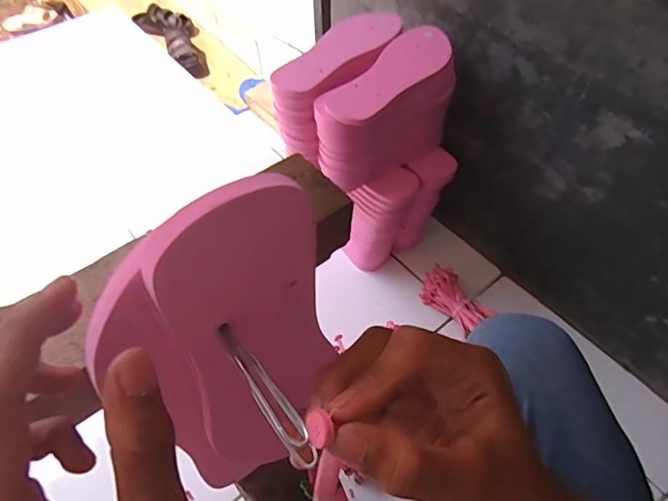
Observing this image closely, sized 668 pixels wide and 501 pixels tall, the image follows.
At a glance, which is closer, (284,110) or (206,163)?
(284,110)

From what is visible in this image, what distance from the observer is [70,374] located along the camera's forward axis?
17.3cm

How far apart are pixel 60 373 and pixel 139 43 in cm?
168.1

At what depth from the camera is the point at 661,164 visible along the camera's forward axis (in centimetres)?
55.6

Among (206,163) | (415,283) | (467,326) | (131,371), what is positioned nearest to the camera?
(131,371)

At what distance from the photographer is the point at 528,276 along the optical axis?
827mm

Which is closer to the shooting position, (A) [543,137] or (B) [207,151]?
(A) [543,137]

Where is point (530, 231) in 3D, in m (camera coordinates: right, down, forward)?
(0.340, -0.033, 0.775)

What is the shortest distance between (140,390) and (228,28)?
168.7cm

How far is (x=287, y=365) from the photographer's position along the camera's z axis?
23.0 centimetres

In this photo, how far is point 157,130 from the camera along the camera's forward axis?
4.914 feet

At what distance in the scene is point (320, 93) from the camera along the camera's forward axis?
2.078ft

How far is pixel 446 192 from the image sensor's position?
2.943 feet

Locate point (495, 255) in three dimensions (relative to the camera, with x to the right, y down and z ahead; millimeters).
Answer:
(316, 11, 880)

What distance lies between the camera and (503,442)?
0.187 meters

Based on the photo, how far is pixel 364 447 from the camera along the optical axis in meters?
0.162

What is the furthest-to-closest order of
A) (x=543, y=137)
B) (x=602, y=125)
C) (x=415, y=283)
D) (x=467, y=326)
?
(x=415, y=283), (x=467, y=326), (x=543, y=137), (x=602, y=125)

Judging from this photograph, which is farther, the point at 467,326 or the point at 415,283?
the point at 415,283

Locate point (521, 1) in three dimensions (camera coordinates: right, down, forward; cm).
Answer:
(25.0, -33.3, 60.0)

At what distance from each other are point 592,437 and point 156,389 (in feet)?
1.138

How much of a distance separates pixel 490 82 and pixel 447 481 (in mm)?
664

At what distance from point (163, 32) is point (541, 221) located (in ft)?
5.039

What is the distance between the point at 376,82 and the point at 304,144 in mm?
149
